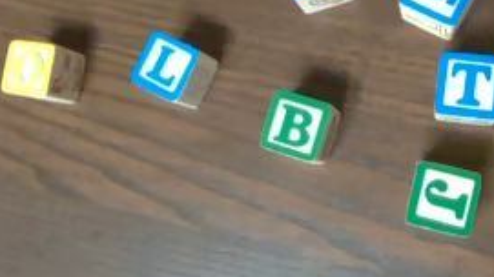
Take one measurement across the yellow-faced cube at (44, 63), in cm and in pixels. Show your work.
Real size ≈ 2.9 cm
Edges: (39, 97), (48, 45)
Apparent size = sqrt((48 - 39)^2 + (97 - 45)^2) = 53 px
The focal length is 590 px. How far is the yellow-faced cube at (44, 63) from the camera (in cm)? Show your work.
Distance from the camera = focal length * real size / apparent size = 590 * 2.9 / 53 = 32.3 cm
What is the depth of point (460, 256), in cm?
29.6
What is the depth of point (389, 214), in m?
0.306
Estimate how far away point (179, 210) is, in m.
0.328
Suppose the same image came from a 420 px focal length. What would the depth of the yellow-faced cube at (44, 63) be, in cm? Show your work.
Distance from the camera = focal length * real size / apparent size = 420 * 2.9 / 53 = 23.0 cm
